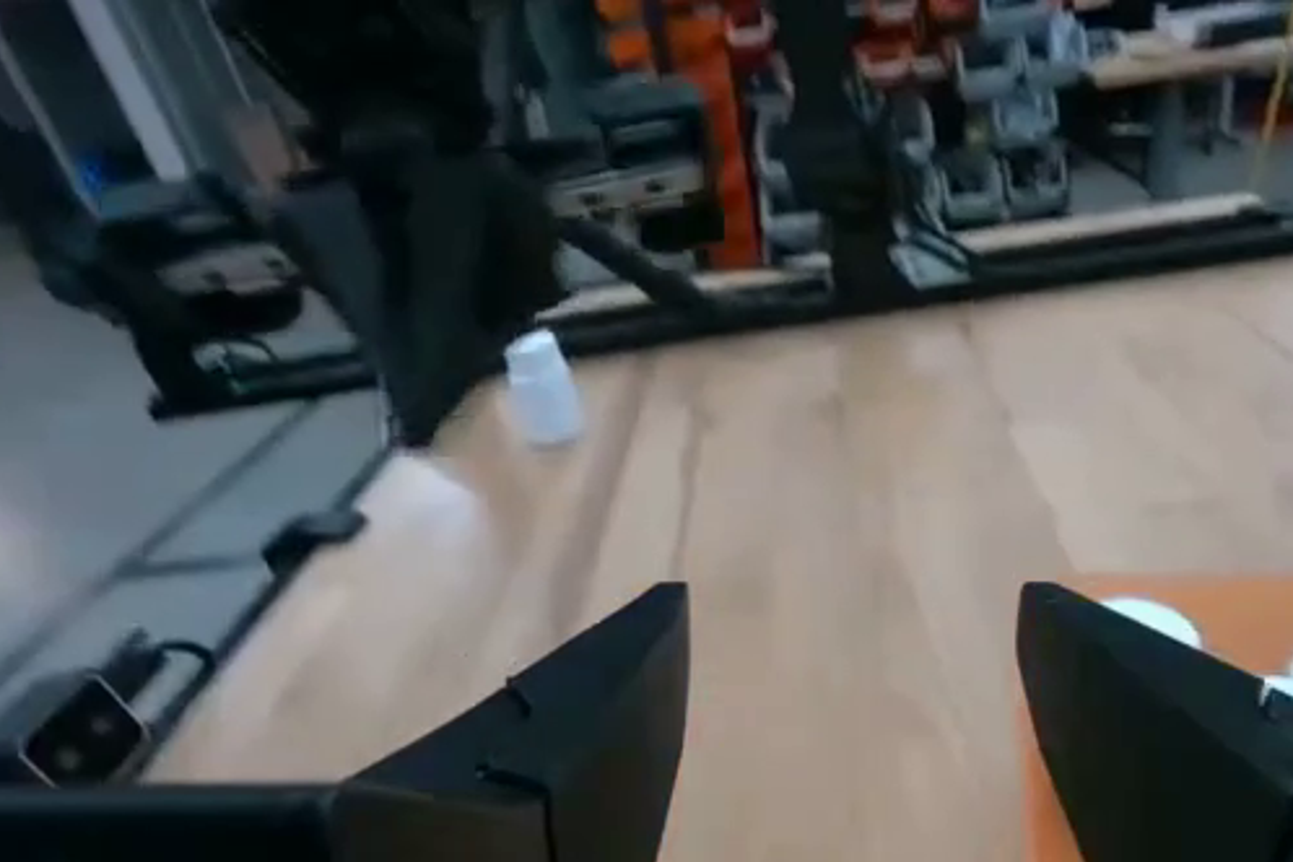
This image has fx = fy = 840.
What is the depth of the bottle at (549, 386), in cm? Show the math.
Actual size ≈ 4.3 cm
Edge pixels: (510, 400), (572, 379)
Apparent size = √((572 - 510)² + (400 - 379)²) = 65 px
Distance from the camera = focal length × actual size / apparent size = 840 × 4.3 / 65 = 55.6 cm
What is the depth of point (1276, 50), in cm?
194.2
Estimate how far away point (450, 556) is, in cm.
47.0
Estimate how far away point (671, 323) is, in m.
0.686
